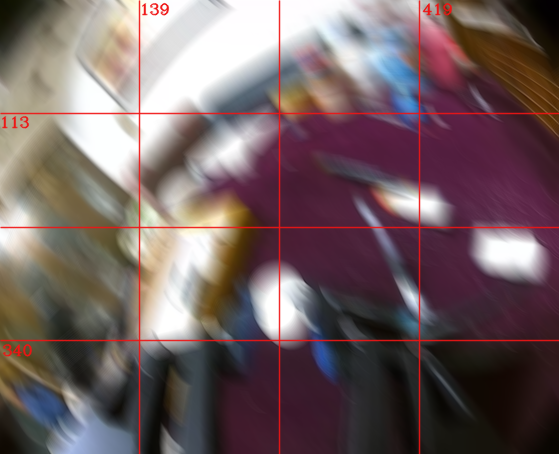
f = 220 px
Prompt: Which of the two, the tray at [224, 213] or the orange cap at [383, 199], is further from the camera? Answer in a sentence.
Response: That's the tray.

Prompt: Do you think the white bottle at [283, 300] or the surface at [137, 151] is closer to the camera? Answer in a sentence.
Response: The white bottle at [283, 300] is nearer the lens.

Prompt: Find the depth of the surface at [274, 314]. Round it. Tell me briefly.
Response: 0.09 meters or so.

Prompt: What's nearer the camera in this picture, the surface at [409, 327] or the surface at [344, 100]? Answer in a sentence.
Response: The surface at [409, 327] is in front.

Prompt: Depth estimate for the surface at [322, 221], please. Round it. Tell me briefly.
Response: About 0.26 meters.

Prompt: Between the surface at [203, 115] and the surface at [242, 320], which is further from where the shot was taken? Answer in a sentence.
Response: The surface at [203, 115] sits farther back.

